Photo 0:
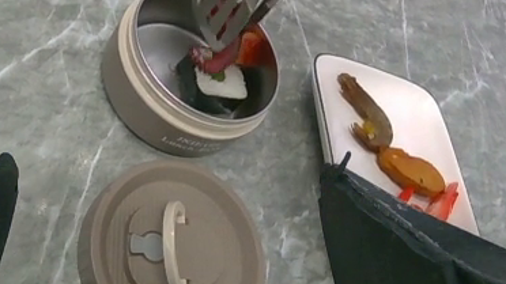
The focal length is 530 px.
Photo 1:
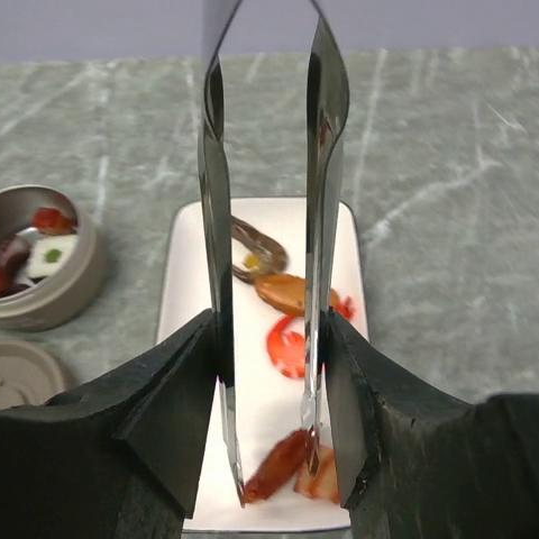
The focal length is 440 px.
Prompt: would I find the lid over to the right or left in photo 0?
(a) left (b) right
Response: a

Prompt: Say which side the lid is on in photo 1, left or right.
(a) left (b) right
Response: a

